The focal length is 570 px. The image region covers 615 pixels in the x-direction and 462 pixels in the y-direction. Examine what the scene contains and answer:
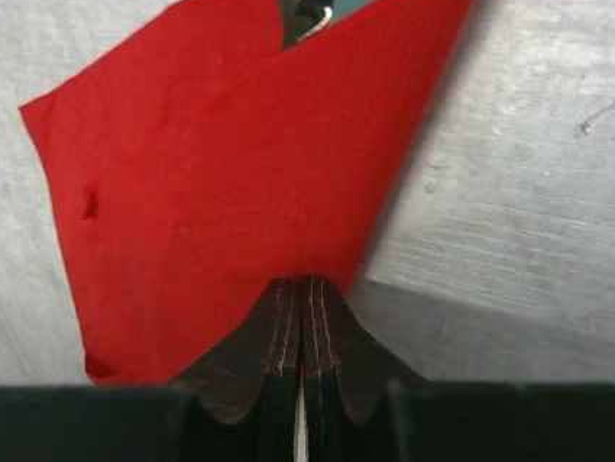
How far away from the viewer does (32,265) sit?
259 millimetres

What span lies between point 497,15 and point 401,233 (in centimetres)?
5.5

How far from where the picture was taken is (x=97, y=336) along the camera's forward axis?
0.740 feet

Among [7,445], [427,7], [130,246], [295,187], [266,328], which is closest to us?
[7,445]

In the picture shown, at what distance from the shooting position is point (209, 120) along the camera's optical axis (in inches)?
6.42

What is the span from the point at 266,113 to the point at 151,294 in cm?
7.4

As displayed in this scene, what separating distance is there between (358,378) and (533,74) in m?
0.077

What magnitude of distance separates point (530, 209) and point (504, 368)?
38 mm

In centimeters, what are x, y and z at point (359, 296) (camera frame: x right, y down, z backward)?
(1.4, 1.8, -15.5)

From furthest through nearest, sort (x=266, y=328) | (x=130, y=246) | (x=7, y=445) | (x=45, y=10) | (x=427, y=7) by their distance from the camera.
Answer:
(x=45, y=10), (x=130, y=246), (x=427, y=7), (x=266, y=328), (x=7, y=445)

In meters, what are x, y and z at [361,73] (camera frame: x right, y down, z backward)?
(0.013, -0.038, -0.136)

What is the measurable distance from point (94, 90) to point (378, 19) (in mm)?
118

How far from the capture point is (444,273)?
0.456 feet

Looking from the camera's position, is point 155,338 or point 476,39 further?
point 155,338

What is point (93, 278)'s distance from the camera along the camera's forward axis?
0.220 metres

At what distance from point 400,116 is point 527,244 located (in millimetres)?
41

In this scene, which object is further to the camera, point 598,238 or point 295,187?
point 295,187

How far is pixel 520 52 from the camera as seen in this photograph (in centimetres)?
12.0

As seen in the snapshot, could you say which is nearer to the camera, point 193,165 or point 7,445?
point 7,445

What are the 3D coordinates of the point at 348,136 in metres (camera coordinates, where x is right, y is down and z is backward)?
(0.010, -0.023, -0.142)

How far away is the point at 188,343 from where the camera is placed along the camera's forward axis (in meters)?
0.180

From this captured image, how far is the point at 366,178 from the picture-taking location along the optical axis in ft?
0.469

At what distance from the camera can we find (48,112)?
0.720ft
